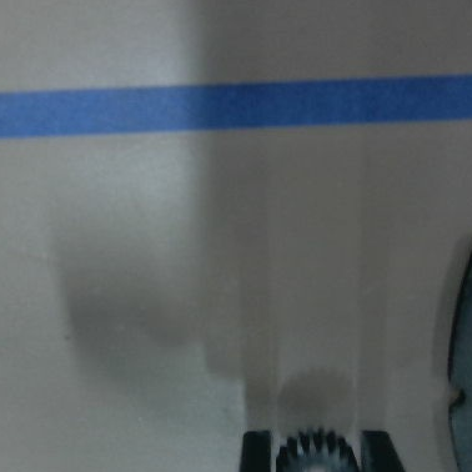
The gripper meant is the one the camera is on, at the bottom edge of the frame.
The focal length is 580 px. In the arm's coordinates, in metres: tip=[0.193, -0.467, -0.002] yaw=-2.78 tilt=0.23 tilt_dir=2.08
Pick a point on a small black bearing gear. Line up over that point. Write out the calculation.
Small black bearing gear: pixel (315, 463)
Going straight down, the gripper lands at: (315, 467)
Offset right in the picture: about -0.001 m
Offset up in the picture: about 0.008 m
Picture right, in the arm's axes = (cos(yaw), sin(yaw)) = (cos(-2.78), sin(-2.78)) = (-0.935, -0.354)
Picture up, in the arm's axes = (-sin(yaw), cos(yaw)) = (0.354, -0.935)
Move = offset right * picture right + offset up * picture up = -0.001 * (-0.935, -0.354) + 0.008 * (0.354, -0.935) = (0.004, -0.007) m
Target = tip + move = (0.193, -0.467) + (0.004, -0.007) = (0.197, -0.474) m
Distance to move = sqrt(0.004^2 + (-0.007)^2) = 0.008 m
Lined up already (within 0.02 m)? 0.008 < 0.02, so yes
